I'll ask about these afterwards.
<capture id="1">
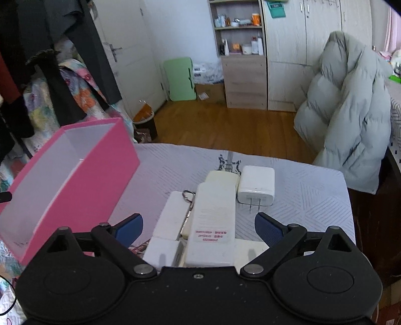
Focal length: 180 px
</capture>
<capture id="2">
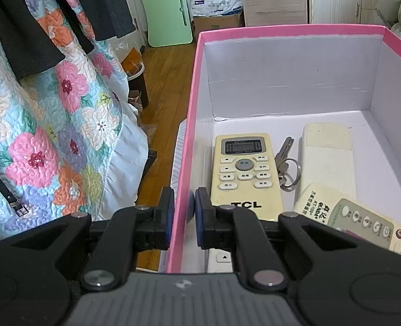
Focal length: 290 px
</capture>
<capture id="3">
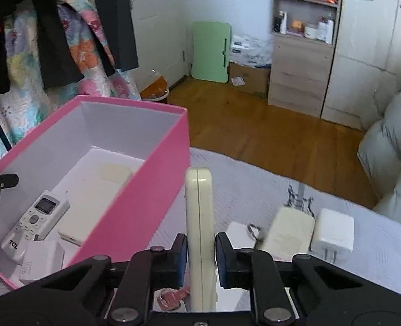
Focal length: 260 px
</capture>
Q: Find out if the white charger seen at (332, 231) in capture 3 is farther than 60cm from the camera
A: No.
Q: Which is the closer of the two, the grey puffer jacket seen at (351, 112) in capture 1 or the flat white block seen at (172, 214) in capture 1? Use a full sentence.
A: Of the grey puffer jacket seen at (351, 112) in capture 1 and the flat white block seen at (172, 214) in capture 1, the lower depth value goes to the flat white block.
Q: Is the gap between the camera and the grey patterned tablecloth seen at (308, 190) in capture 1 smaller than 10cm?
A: No.
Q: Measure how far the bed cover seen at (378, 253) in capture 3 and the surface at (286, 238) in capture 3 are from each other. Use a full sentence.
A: From the bed cover seen at (378, 253) in capture 3 to the surface at (286, 238) in capture 3 it is 14.2cm.
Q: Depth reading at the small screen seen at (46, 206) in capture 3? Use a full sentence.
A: The estimated depth of the small screen seen at (46, 206) in capture 3 from the camera is 32.6cm.
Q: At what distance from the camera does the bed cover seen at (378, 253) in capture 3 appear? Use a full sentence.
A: Looking through the camera, the bed cover seen at (378, 253) in capture 3 is about 27.5cm away.
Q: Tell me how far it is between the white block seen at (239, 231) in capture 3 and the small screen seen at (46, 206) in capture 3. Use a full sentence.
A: The distance of the white block seen at (239, 231) in capture 3 from the small screen seen at (46, 206) in capture 3 is about 27.2cm.
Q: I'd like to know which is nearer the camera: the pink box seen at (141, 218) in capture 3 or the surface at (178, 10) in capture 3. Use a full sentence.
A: In the comparison between the pink box seen at (141, 218) in capture 3 and the surface at (178, 10) in capture 3, the closer to the camera is the pink box seen at (141, 218) in capture 3.
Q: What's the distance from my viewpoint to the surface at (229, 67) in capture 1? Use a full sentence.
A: By my estimate, the surface at (229, 67) in capture 1 is 162.8cm from the camera.
